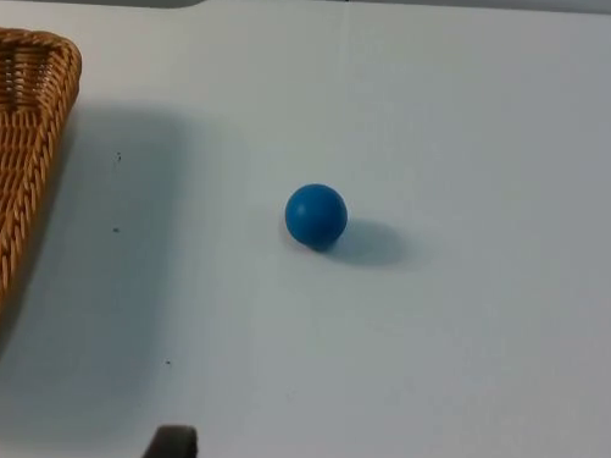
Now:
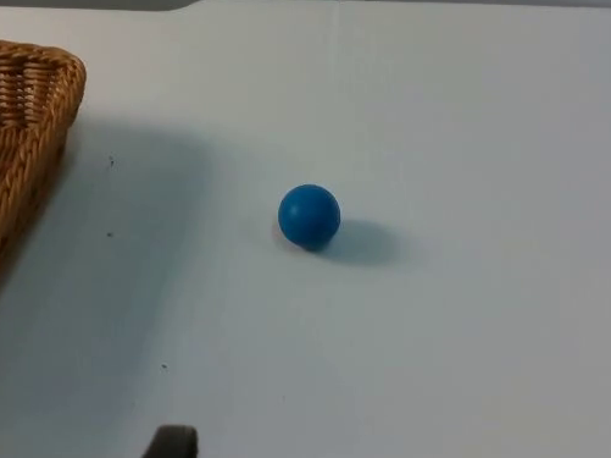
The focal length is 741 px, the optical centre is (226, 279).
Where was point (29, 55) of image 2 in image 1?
[21, 40]
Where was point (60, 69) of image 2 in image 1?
[52, 52]
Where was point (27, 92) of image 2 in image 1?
[17, 75]
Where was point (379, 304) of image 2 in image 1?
[387, 308]
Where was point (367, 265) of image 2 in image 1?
[374, 267]
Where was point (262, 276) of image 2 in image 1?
[264, 277]
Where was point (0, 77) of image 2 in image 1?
out of view
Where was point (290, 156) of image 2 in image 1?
[293, 152]
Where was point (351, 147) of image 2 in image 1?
[357, 142]
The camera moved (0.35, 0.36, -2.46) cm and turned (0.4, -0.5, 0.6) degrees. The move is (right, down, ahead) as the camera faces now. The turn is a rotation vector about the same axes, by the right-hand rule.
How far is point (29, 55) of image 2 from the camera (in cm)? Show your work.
Same point in image 1: (21, 40)
Lens distortion: small
Without the rotation = (21, 40) rotated by (-0.4, 0.5, -0.6) degrees = (26, 48)
Shift in y = 48 - 55 = -7 px, too small to triangulate
Estimated depth ~ 54.2 cm
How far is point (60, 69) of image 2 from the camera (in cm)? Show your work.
Same point in image 1: (52, 52)
Lens distortion: small
Without the rotation = (52, 52) rotated by (-0.4, 0.5, -0.6) degrees = (57, 60)
Shift in y = 60 - 69 = -9 px, too small to triangulate
Estimated depth ~ 54.0 cm
